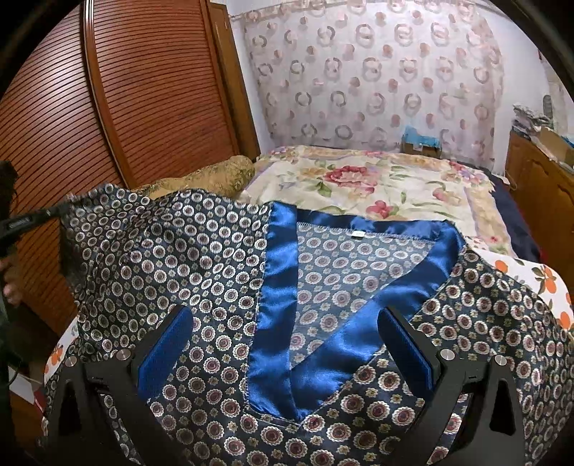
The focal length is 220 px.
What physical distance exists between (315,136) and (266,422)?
1902 mm

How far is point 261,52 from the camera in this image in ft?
4.60

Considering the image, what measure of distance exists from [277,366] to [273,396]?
0.03 m

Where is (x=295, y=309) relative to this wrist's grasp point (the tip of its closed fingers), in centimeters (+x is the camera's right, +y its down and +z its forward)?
(1.1, 2.4, 6.2)

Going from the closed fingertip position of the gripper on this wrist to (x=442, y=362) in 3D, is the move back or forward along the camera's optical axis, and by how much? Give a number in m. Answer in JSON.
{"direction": "back", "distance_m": 0.074}

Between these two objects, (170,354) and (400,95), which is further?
(400,95)

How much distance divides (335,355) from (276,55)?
6.711 feet

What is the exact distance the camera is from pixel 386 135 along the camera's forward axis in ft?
4.83

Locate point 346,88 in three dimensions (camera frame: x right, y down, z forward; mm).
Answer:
(506, -1184, 1379)

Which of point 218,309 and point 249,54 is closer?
point 218,309

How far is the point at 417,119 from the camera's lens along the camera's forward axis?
1.29m

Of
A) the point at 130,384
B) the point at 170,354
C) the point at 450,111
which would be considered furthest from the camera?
the point at 450,111

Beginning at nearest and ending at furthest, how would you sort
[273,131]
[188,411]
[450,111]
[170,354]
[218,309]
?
[170,354]
[188,411]
[218,309]
[450,111]
[273,131]

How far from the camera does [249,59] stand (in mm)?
1471

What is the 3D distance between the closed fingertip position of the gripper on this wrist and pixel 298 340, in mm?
58

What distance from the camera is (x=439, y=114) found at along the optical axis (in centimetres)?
117.2

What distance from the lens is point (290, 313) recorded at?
7.37 inches

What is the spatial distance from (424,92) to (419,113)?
0.624 ft

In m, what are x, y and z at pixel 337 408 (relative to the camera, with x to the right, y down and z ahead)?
(0.036, 0.109, 0.113)

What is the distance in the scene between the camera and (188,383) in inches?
5.26

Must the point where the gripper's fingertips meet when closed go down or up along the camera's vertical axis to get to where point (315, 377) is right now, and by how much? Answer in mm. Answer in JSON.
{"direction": "down", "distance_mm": 60}

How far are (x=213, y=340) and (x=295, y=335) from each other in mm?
68

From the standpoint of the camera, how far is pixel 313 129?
1680 millimetres

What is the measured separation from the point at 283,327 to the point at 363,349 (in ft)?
0.22

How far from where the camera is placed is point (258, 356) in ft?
0.51

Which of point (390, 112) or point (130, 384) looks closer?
point (130, 384)

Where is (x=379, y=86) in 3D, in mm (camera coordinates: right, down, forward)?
(741, -1165, 1272)
